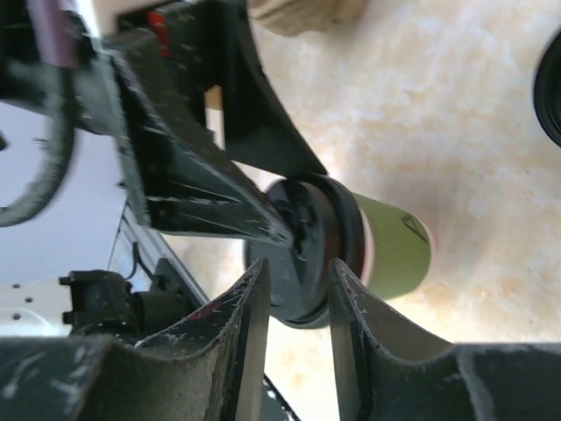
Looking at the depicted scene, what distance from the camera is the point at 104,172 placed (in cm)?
71.1

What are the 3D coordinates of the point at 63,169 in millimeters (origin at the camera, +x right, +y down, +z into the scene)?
(-74, -14, 135)

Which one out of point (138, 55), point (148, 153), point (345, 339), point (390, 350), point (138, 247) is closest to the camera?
point (390, 350)

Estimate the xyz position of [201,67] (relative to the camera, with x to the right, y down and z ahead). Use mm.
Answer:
(-44, -80, 216)

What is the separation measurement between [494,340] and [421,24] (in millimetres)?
243

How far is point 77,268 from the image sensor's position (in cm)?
75.7

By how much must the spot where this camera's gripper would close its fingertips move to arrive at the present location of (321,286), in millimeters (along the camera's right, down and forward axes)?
(12, 16, 35)

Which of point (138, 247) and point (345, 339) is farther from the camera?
point (138, 247)

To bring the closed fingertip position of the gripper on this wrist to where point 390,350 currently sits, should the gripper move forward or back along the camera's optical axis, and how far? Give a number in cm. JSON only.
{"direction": "back", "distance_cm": 8.4}

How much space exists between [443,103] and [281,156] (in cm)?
13.1

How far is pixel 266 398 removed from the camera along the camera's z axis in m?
0.39

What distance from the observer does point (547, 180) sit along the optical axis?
21.6 centimetres

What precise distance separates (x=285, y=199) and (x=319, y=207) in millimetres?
28

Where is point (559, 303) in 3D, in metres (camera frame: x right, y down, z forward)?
(0.162, 0.054, 0.205)

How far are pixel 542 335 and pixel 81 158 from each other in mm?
701

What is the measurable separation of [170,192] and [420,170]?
7.24 inches

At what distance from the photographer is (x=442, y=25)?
28.1cm

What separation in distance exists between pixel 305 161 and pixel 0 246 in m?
0.65

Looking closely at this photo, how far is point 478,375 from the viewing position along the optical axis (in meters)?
0.03

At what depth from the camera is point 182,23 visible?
0.630 ft

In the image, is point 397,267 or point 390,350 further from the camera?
point 397,267

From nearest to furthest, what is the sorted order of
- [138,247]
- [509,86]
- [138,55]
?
1. [138,55]
2. [509,86]
3. [138,247]

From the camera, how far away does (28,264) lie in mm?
703

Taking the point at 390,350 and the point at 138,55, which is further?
the point at 138,55

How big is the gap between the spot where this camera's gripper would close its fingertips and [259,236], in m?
0.06

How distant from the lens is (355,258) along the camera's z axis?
18.4cm

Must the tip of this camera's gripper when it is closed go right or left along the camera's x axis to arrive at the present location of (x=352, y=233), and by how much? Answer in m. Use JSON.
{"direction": "right", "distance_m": 0.028}
